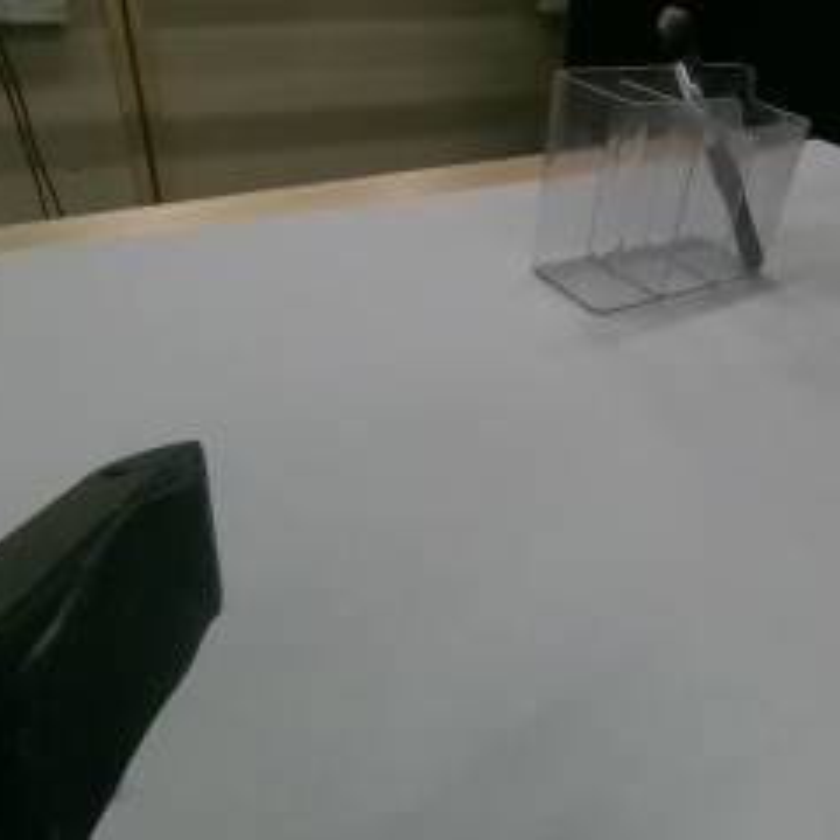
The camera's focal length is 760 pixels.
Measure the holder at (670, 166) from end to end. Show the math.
True size ~ 11.7 cm
Opposite edges: (672, 68), (672, 295)
Size in the image = 295 - 68 = 227 px
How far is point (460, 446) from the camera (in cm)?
27.8
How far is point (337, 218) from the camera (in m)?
0.439
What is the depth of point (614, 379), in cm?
32.5
